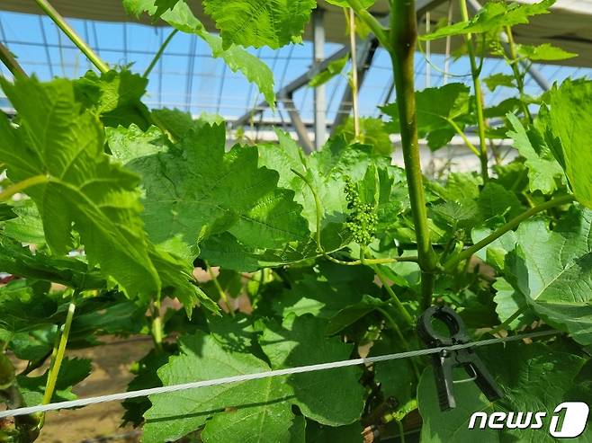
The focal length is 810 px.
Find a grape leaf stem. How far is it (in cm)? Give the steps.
Position in the image: (58, 355)
Opposite edges: (40, 427), (75, 290)
Apparent span = sqrt((75 - 40)^2 + (427 - 290)^2) = 141 px
Physical span ≈ 8.4 cm
Distance from the camera = focal length * physical span / apparent span = 810 * 8.4 / 141 = 48.3 cm
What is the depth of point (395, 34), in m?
0.393
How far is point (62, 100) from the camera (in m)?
0.347
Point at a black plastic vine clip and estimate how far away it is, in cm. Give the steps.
Position in the image: (453, 356)
Opposite edges: (428, 307), (491, 401)
Apparent span = sqrt((491 - 428)^2 + (401 - 307)^2) = 113 px
Physical span ≈ 6.5 cm
Distance from the camera = focal length * physical span / apparent span = 810 * 6.5 / 113 = 46.6 cm
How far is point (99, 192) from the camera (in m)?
0.358
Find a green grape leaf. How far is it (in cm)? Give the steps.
Position in the image: (208, 191)
Opposite edges: (111, 146), (307, 233)
Apparent span = sqrt((307 - 111)^2 + (233 - 146)^2) = 214 px
Physical span ≈ 12.5 cm
Distance from the camera = focal length * physical span / apparent span = 810 * 12.5 / 214 = 47.3 cm
